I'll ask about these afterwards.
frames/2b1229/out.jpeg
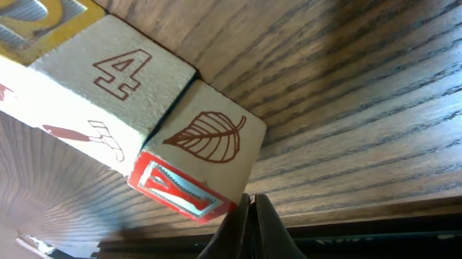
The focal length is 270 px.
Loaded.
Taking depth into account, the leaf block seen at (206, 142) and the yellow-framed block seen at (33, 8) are 2.2 in apart.
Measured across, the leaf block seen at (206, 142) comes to 1.1 in.
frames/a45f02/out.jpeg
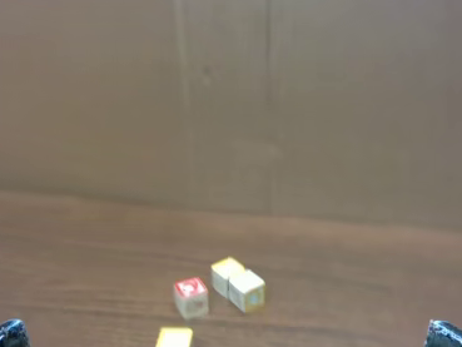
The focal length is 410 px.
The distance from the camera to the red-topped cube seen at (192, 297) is 17.5 in.
